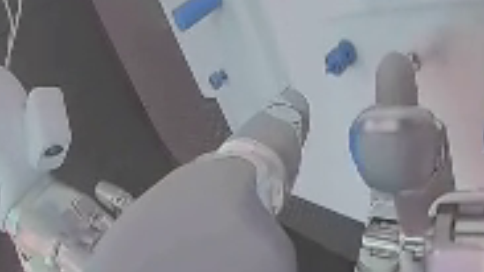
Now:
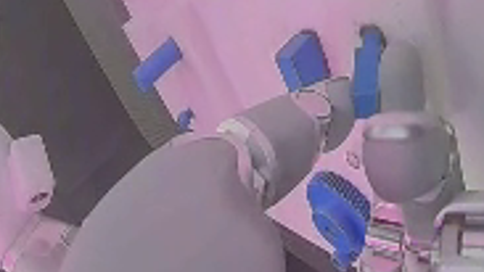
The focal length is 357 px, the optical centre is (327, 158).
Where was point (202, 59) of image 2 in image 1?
[242, 0]
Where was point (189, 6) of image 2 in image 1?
out of view
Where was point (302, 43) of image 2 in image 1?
out of view
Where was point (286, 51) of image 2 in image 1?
out of view
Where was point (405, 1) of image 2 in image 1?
out of view
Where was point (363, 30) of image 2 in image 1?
out of view
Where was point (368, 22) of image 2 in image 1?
out of view
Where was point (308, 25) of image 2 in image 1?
out of view
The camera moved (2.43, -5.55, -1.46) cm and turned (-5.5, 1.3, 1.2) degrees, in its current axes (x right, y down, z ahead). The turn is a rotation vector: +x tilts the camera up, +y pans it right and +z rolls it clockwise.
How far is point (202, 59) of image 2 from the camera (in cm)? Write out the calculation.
In image 1: (242, 0)
Lens distortion: too large to triangulate
Estimated depth ≈ 24.8 cm
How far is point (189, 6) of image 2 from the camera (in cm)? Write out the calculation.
In image 1: out of view, so can't triangulate
Estimated depth ≈ 22.9 cm
